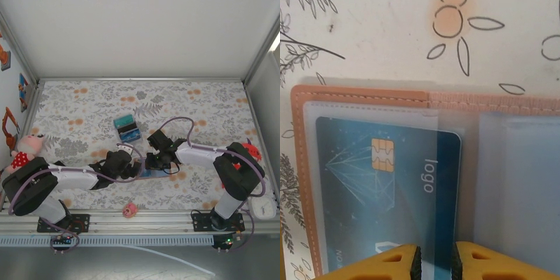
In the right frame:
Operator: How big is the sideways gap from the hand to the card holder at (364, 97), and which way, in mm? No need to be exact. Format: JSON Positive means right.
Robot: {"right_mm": -26}
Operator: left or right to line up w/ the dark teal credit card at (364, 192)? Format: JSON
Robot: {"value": "left"}
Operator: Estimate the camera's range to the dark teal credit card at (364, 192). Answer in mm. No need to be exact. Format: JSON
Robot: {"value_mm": 102}
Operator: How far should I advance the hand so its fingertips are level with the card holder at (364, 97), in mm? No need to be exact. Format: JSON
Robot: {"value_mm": 29}
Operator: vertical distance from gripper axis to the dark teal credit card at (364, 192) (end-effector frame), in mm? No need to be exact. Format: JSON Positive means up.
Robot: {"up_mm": 15}
